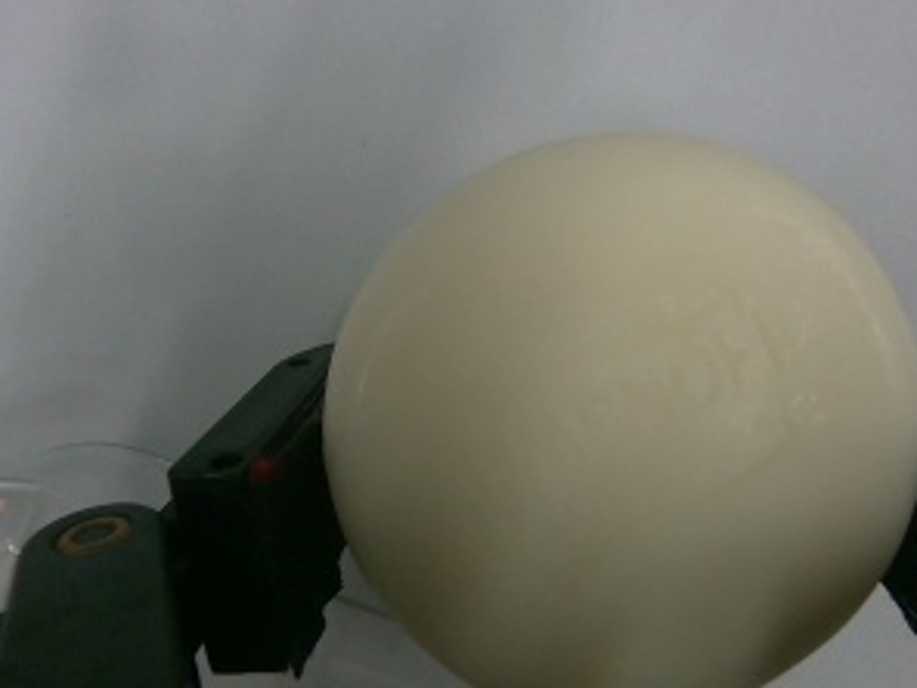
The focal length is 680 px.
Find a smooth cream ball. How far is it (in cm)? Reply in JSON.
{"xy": [624, 388], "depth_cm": 6.7}
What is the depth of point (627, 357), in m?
0.07
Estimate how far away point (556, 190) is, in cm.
7.1
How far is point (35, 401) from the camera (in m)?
0.11
